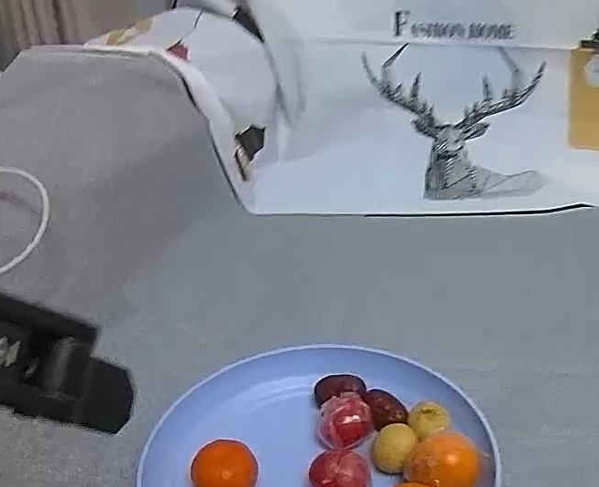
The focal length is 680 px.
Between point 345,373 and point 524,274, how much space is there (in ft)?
0.612

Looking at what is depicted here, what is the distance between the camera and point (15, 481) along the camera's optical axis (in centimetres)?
33.0

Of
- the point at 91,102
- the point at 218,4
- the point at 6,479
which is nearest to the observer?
the point at 6,479

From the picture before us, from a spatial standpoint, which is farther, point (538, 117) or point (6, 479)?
point (538, 117)

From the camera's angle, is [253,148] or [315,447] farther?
[253,148]

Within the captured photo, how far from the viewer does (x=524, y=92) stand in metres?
0.683

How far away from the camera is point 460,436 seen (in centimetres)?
34.3

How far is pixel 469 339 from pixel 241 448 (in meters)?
0.190

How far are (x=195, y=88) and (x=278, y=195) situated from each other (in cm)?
13.8

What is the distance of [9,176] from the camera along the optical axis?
0.430 metres

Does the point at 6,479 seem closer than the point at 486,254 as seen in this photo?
Yes

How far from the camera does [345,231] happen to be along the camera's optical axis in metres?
0.615

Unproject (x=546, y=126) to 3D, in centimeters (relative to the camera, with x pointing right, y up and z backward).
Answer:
(25.2, 12.9, -67.8)

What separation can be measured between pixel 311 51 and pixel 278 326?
0.338 metres

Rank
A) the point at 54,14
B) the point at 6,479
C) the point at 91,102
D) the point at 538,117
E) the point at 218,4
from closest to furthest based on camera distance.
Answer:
1. the point at 6,479
2. the point at 91,102
3. the point at 538,117
4. the point at 218,4
5. the point at 54,14

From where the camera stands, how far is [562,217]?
588 millimetres

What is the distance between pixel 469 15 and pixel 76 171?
1.423ft

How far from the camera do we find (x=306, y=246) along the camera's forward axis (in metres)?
0.598

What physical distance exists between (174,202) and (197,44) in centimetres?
19.2

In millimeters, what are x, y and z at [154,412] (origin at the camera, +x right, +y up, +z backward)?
(-93, -103, -416)

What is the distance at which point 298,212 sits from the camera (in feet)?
2.137

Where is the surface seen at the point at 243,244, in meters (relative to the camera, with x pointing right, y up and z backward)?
(-0.049, -0.001, -0.602)

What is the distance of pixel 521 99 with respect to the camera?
68.5 centimetres
